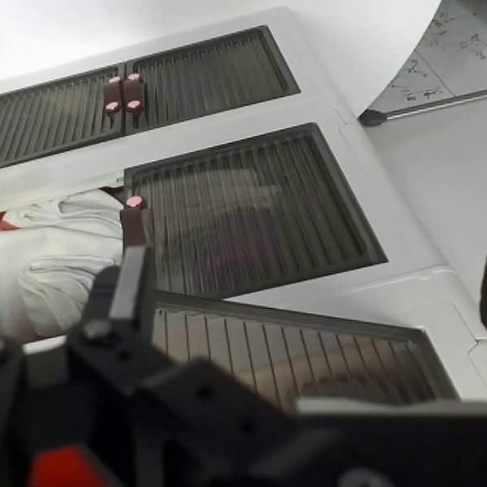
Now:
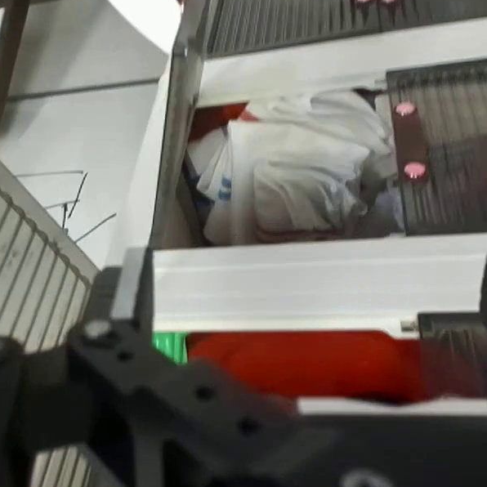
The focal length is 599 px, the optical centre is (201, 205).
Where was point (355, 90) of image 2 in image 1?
[102, 189]
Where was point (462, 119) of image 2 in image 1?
[187, 205]
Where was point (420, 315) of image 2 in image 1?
hidden
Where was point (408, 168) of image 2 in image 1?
hidden
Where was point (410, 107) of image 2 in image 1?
[138, 199]
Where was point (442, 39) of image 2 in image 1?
[176, 136]
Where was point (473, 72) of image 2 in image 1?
[197, 162]
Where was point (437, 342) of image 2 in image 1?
hidden
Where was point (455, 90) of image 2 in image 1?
[183, 180]
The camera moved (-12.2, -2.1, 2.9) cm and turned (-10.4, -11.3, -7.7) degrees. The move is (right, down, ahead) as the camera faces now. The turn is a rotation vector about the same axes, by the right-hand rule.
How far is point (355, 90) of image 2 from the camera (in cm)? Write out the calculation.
In image 1: (102, 189)
Lens distortion: small
Corrected for the turn = (102, 189) rotated by (10.4, 11.3, 7.7) degrees = (231, 74)
Shift in x = 231 - 355 = -124 px
Pixels from centre = 231 - 201 = 30 px
Depth = (focal length * move right - pixels from centre * move ahead) / shift = (599 * (-12.2) - 30 * 2.9) / (-124) = (-7307.8 - 87) / (-124) = -7394.8 / (-124) = 59.6 cm
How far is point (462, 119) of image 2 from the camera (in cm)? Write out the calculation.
In image 1: (187, 205)
Lens distortion: small
Corrected for the turn = (187, 205) rotated by (10.4, 11.3, 7.7) degrees = (315, 100)
Shift in x = 315 - 462 = -147 px
Pixels from centre = 315 - 201 = 114 px
Depth = (focal length * move right - pixels from centre * move ahead) / shift = (599 * (-12.2) - 114 * 2.9) / (-147) = (-7307.8 - 330.6) / (-147) = -7638.4 / (-147) = 52.0 cm
